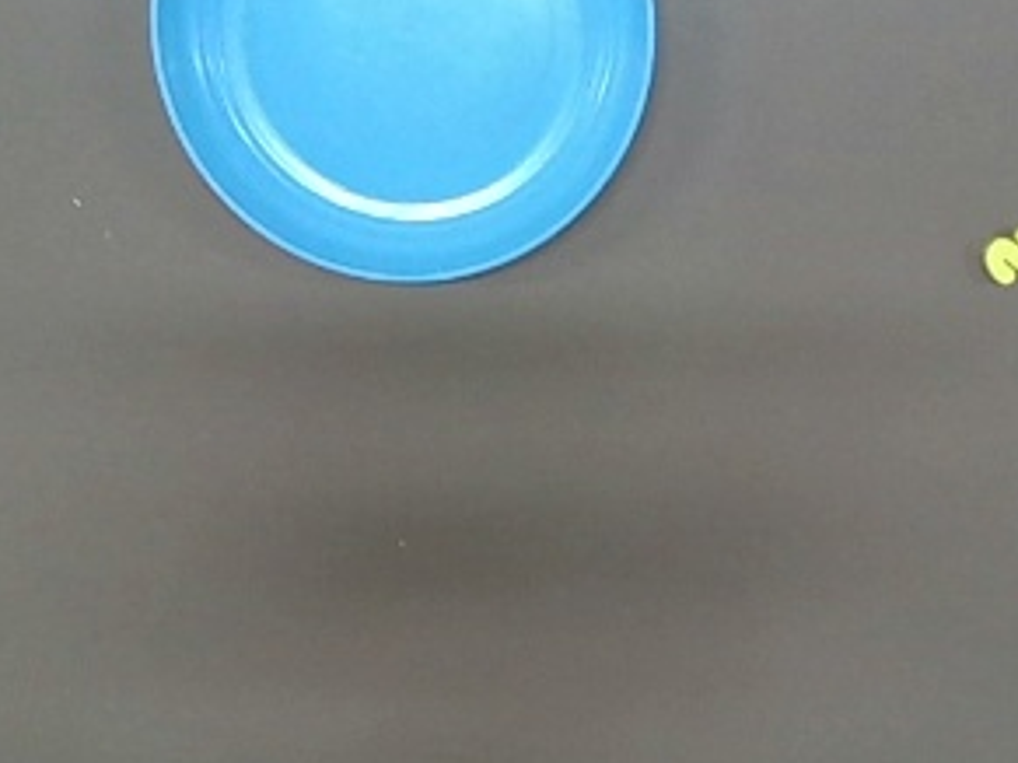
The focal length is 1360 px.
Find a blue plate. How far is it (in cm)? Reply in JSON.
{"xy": [400, 5], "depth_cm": 54.8}
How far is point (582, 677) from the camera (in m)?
0.62
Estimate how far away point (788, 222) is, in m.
0.57
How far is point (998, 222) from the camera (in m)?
0.57
